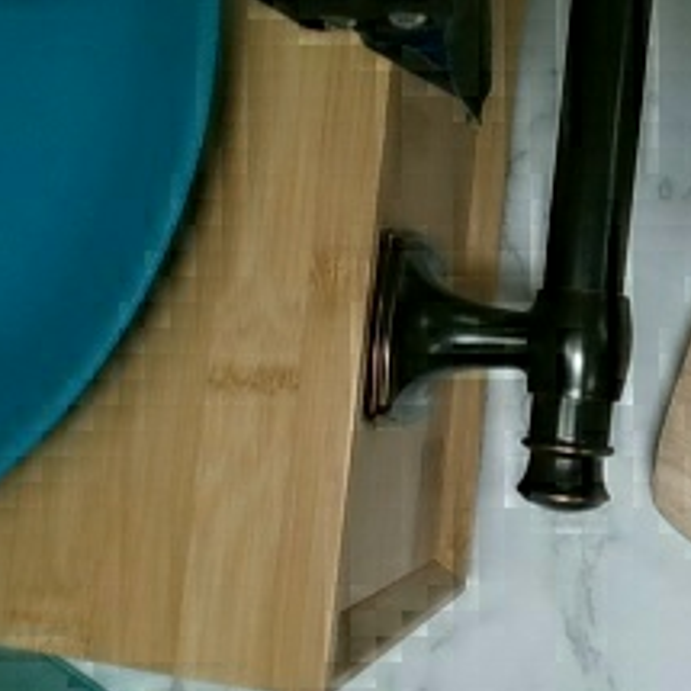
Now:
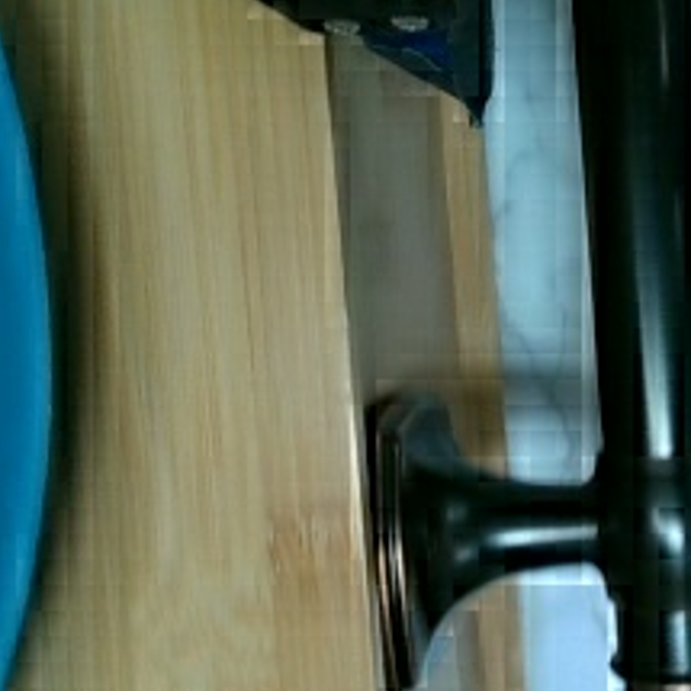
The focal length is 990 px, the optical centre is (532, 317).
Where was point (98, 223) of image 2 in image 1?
[241, 57]
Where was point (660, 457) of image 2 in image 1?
[575, 290]
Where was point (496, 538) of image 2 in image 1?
[458, 338]
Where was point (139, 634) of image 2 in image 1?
[218, 319]
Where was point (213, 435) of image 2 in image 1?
[287, 198]
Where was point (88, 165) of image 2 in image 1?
[242, 21]
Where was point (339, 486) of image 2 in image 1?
[359, 240]
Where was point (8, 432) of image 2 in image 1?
[171, 157]
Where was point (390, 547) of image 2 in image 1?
[385, 306]
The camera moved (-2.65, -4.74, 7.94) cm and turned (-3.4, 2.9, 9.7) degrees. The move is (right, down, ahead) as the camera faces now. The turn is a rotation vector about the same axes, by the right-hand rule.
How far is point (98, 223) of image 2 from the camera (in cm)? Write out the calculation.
Same point in image 1: (241, 57)
Lens distortion: small
Corrected for the turn = (241, 57) rotated by (3.4, -2.9, -9.7) degrees = (134, 48)
Parallax in y = 48 − 223 = -175 px
Pixels from centre = 48 − 317 = -269 px
Depth = (focal length × move down − pixels from centre × move ahead) / parallax = (990 × (-4.74) − (-269) × 7.94) / (-175) = (-4692.6 − (-2135.86)) / (-175) = -2556.74 / (-175) = 14.6 cm
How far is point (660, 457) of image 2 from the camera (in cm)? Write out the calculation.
Same point in image 1: (575, 290)
Lens distortion: small
Corrected for the turn = (575, 290) rotated by (3.4, -2.9, -9.7) degrees = (515, 229)
Parallax in y = 229 − 457 = -228 px
Pixels from centre = 229 − 317 = -88 px
Depth = (focal length × move down − pixels from centre × move ahead) / parallax = (990 × (-4.74) − (-88) × 7.94) / (-228) = (-4692.6 − (-698.72)) / (-228) = -3993.88 / (-228) = 17.5 cm
